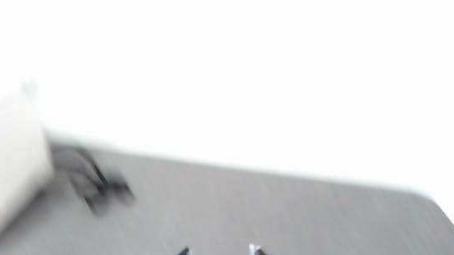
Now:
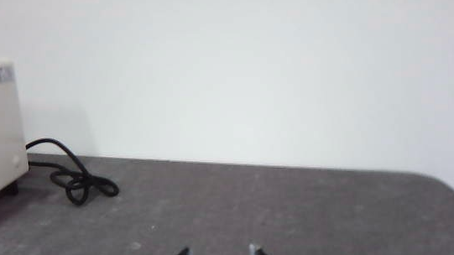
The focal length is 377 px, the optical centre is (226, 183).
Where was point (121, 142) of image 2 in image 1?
[136, 139]
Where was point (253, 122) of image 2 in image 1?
[264, 132]
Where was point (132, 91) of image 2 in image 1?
[150, 94]
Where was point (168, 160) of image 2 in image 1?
[180, 159]
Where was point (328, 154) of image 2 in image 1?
[332, 167]
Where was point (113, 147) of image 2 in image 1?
[129, 143]
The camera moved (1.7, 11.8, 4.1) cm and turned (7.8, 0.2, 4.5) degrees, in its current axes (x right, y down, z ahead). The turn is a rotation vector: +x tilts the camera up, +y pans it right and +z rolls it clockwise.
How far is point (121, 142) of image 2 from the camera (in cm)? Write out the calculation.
Same point in image 1: (136, 139)
Lens distortion: small
With the camera's turn undone = (136, 139) rotated by (-7.8, -0.2, -4.5) degrees = (134, 198)
Shift in y = 198 - 142 = 56 px
Pixels from centre = 198 - 183 = 15 px
Depth = (focal length * move down - pixels from centre * move ahead) / shift = (377 * 11.8 - 15 * 4.1) / 56 = (4448.6 - 61.5) / 56 = 4387.1 / 56 = 78.3 cm
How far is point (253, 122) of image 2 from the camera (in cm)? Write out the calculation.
Same point in image 1: (264, 132)
Lens distortion: small
With the camera's turn undone = (264, 132) rotated by (-7.8, -0.2, -4.5) degrees = (260, 181)
Shift in y = 181 - 122 = 59 px
Pixels from centre = 181 - 183 = -2 px
Depth = (focal length * move down - pixels from centre * move ahead) / shift = (377 * 11.8 - (-2) * 4.1) / 59 = (4448.6 - (-8.2)) / 59 = 4456.8 / 59 = 75.5 cm
